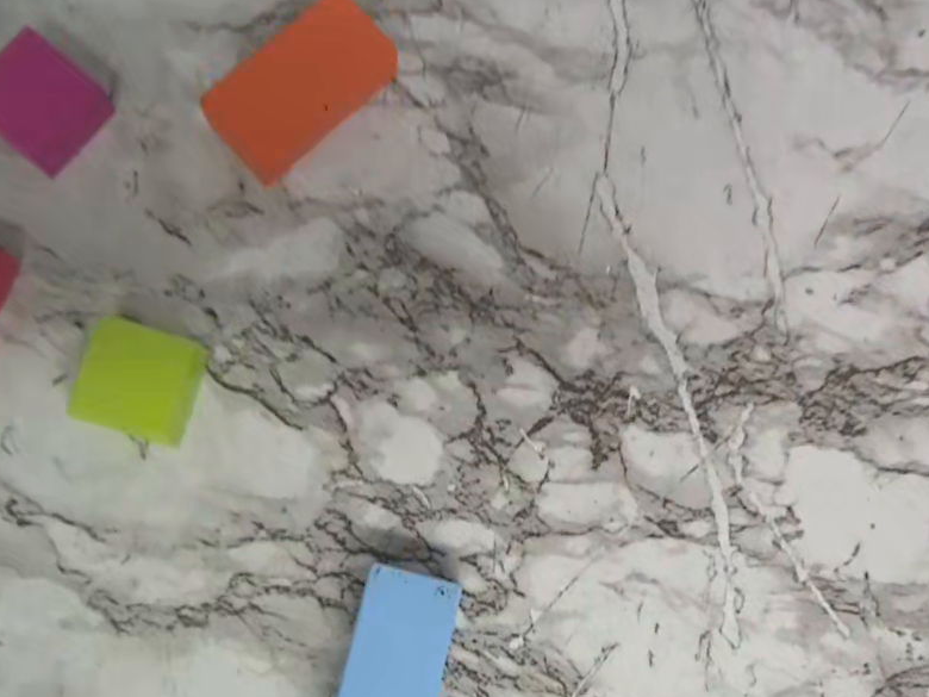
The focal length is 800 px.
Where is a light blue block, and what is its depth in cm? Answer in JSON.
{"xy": [390, 688], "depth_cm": 23.5}
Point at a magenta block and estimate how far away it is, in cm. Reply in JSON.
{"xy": [32, 97], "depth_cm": 24.9}
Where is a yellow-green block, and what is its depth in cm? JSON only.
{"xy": [144, 369], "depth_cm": 23.9}
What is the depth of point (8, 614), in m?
0.238
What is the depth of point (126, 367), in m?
0.239
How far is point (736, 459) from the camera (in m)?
0.275
